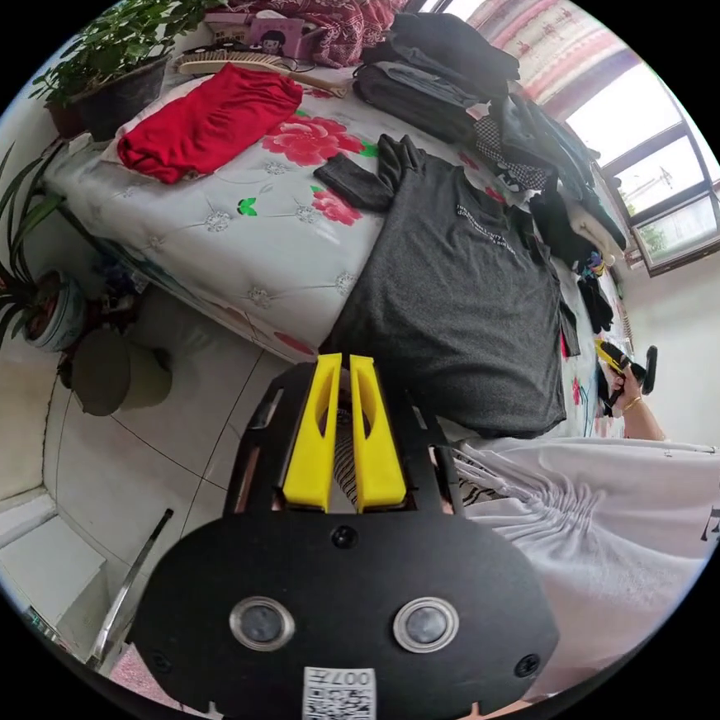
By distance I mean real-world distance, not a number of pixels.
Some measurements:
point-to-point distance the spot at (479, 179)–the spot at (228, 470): 1.41 m
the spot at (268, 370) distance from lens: 0.96 m
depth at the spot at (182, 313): 0.87 m
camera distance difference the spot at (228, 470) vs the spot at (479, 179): 0.35 m
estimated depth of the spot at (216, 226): 0.23 m
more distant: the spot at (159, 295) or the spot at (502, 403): the spot at (159, 295)
